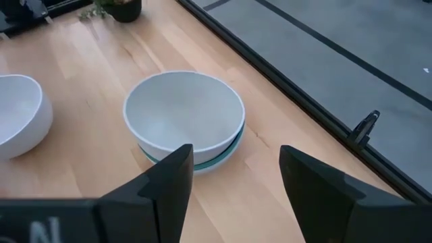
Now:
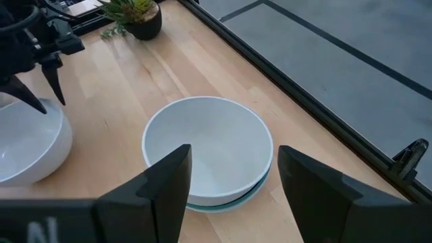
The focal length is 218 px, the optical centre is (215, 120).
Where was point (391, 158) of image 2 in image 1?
[350, 128]
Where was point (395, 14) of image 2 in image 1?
[367, 9]
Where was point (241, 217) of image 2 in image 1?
[218, 183]
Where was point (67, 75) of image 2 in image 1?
[44, 56]
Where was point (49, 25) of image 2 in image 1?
[22, 4]
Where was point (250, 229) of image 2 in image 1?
[226, 192]
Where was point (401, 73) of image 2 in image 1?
[372, 65]
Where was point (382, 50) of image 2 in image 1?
[355, 43]
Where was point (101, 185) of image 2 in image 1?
[83, 159]
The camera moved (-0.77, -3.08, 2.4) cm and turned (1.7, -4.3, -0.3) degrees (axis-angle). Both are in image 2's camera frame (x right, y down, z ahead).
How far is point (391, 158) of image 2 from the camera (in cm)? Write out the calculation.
In image 1: (350, 128)
Lens distortion: small
Without the rotation = (350, 128) rotated by (-1.7, 4.3, 0.3) degrees = (374, 136)
Parallax in y = 136 - 158 = -22 px
Pixels from centre = 136 - 120 = 16 px
Depth = (focal length * move down - pixels from centre * move ahead) / parallax = (218 * (-3.08) - 16 * 2.4) / (-22) = (-671.44 - 38.4) / (-22) = -709.84 / (-22) = 32.3 cm
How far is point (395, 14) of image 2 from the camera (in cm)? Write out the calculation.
In image 1: (367, 9)
Lens distortion: small
Without the rotation = (367, 9) rotated by (-1.7, 4.3, 0.3) degrees = (391, 12)
Parallax in x = 391 - 395 = -4 px, too small to triangulate
Depth by eye ~ 194.0 cm
